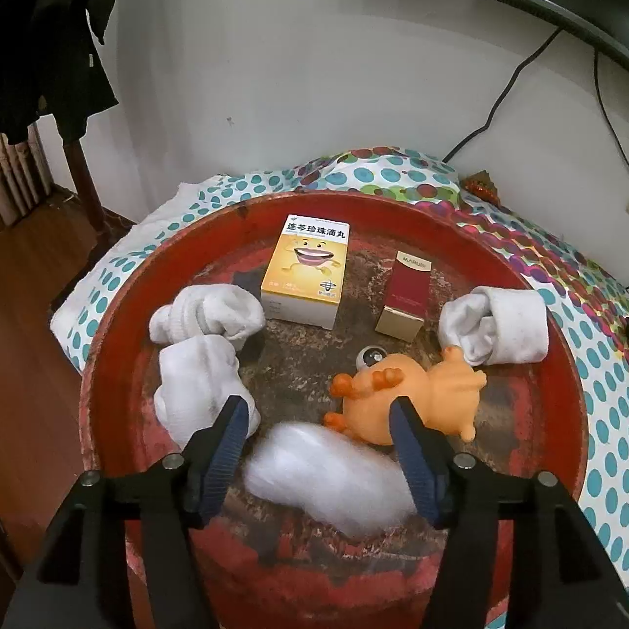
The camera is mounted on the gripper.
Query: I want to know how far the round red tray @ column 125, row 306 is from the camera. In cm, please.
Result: approximately 16.5 centimeters
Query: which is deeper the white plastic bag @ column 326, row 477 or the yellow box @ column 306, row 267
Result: the yellow box
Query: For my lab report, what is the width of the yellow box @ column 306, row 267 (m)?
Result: approximately 0.051 meters
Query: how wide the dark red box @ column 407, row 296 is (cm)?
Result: approximately 3.0 centimeters
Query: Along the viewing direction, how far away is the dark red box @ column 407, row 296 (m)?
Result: approximately 0.195 meters
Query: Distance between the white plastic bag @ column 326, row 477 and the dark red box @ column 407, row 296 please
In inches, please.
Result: approximately 5.0 inches
